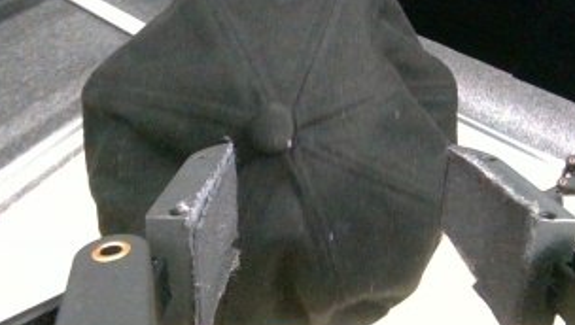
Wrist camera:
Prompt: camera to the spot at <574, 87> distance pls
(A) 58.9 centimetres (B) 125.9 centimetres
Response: B

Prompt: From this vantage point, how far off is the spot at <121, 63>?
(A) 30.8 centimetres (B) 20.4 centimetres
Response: B

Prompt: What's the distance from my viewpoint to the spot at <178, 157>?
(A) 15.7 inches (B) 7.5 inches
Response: B

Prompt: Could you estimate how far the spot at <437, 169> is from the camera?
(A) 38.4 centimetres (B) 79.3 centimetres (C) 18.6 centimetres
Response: C

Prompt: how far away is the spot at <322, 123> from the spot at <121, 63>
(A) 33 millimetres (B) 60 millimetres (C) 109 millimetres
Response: C

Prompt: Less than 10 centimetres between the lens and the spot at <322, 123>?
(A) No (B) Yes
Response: A

